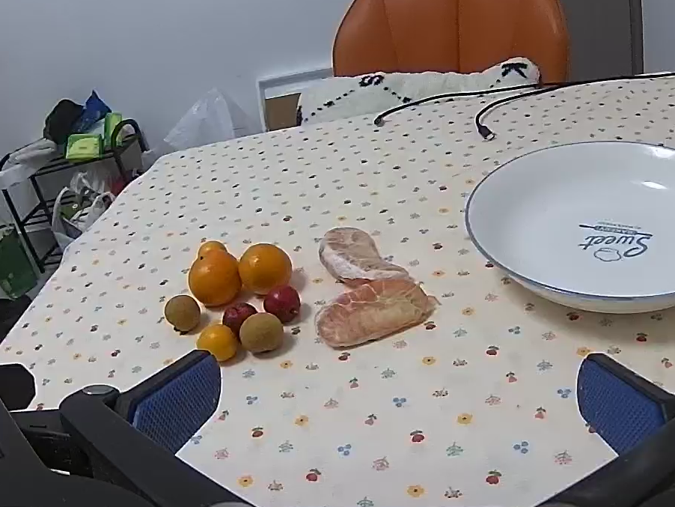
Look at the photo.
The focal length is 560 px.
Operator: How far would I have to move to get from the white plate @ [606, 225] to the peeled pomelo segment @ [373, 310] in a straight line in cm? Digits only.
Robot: 18.2
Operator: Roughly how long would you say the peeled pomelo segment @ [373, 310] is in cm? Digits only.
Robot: 7.1
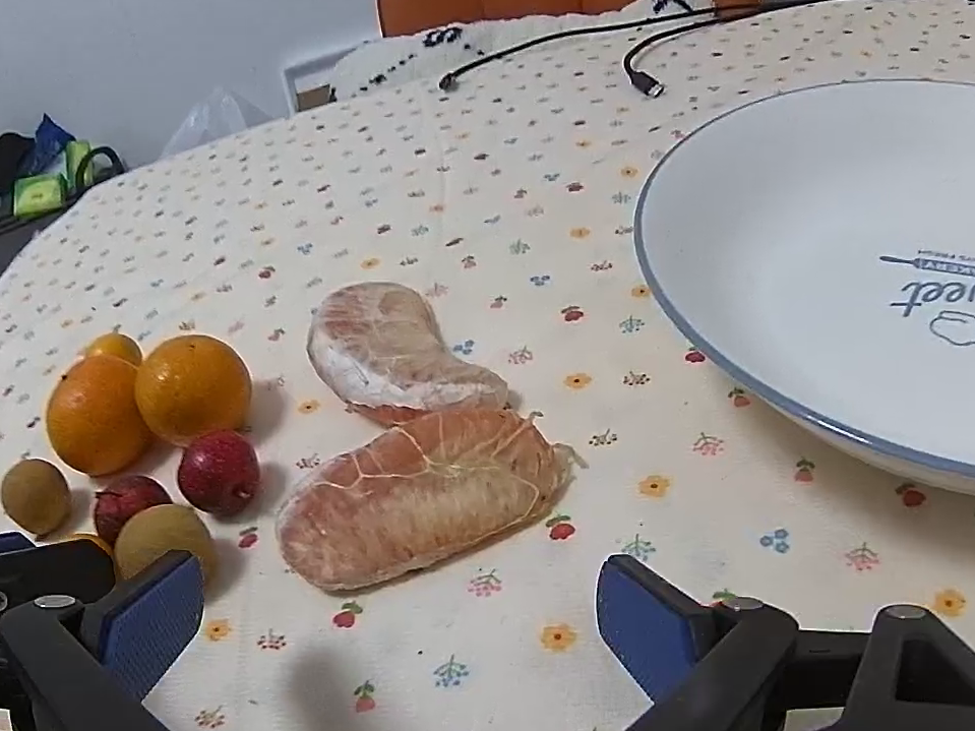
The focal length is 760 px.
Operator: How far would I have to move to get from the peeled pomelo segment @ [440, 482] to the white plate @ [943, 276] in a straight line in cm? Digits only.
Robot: 17.1
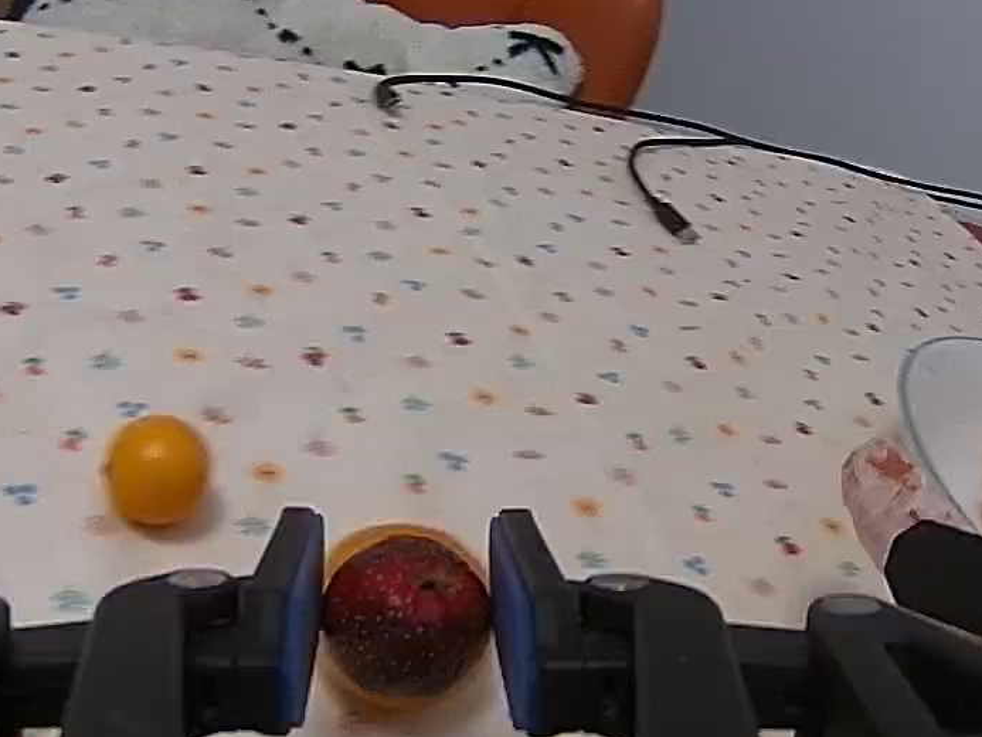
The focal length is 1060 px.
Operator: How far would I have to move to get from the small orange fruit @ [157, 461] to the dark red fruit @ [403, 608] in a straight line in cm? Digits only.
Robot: 10.3
